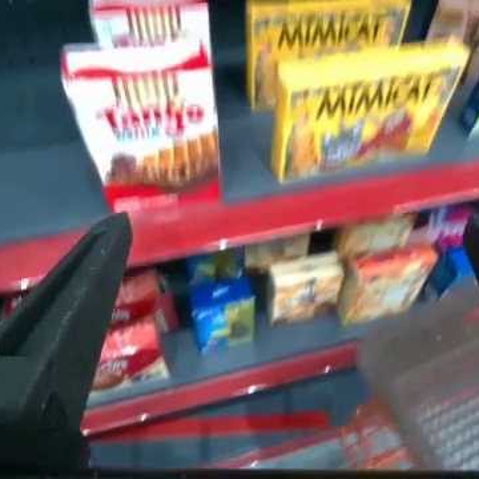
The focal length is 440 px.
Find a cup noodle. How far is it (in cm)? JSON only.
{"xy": [140, 92], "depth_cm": 30.9}
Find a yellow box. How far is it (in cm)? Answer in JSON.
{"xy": [365, 99], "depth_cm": 38.8}
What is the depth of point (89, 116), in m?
0.312
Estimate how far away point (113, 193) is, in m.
0.367
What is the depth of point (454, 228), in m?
0.941
